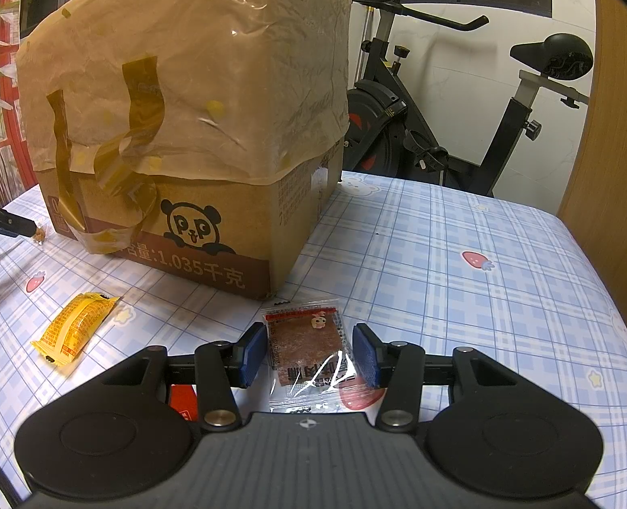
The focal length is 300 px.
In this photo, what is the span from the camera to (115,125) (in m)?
0.14

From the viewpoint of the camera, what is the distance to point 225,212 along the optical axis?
160 mm

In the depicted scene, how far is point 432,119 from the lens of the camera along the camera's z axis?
1.13 m

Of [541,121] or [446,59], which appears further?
[446,59]

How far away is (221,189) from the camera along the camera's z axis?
0.15 metres

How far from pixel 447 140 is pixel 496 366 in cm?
124.4

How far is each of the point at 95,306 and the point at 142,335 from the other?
0.146ft

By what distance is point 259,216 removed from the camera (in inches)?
6.17

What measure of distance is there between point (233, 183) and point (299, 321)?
82 mm

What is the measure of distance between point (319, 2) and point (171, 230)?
0.17 metres

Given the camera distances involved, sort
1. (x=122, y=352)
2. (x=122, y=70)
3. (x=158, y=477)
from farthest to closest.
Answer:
1. (x=122, y=352)
2. (x=122, y=70)
3. (x=158, y=477)

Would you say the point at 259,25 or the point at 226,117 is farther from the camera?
the point at 226,117

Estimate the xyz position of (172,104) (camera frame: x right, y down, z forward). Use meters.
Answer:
(-0.071, -0.076, 0.127)

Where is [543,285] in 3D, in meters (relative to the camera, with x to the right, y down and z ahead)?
(0.201, 0.026, 0.206)

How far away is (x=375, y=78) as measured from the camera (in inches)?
38.12

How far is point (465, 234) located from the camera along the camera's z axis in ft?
0.88

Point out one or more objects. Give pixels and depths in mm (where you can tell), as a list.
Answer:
- clear packet (308, 349)
- yellow snack packet (74, 329): 145 mm
- exercise bike (428, 135)
- wooden panel (605, 132)
- box (181, 228): 177 mm
- thin plastic bag (209, 71): 113 mm

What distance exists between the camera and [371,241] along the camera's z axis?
25.4cm
